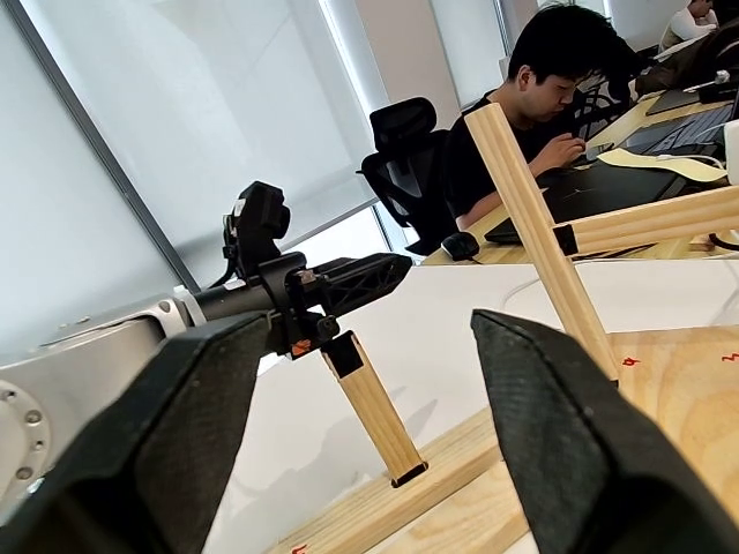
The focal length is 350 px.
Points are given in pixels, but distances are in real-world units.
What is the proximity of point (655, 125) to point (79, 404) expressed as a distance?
1238 millimetres

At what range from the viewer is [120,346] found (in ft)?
0.512

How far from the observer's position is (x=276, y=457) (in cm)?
37.3

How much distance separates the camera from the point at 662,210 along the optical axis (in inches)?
8.07

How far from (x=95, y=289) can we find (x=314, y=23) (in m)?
1.374

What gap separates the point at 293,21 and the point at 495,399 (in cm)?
186.7

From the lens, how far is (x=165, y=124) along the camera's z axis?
1.222 m

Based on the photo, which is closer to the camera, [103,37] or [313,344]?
[313,344]

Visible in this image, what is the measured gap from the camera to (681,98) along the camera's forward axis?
0.998 metres

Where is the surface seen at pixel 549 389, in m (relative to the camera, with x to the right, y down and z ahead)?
(0.033, 0.017, 0.064)

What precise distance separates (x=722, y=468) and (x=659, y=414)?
0.043 meters

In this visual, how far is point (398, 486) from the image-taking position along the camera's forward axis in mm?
265

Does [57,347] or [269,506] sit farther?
[269,506]

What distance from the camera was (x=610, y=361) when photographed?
24.9cm

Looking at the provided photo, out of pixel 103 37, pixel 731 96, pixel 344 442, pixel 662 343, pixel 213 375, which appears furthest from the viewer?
pixel 103 37

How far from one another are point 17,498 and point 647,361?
366 mm

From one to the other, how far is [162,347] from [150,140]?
1.437 m

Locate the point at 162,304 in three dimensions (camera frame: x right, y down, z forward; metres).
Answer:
(-0.104, 0.003, 0.176)

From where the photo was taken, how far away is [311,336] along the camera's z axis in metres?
0.211

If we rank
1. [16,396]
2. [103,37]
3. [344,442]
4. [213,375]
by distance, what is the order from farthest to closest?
[103,37] → [344,442] → [16,396] → [213,375]

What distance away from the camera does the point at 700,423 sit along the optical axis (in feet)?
0.663

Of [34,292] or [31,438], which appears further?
[34,292]

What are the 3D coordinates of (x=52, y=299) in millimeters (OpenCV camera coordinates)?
(-965, 5, 1067)
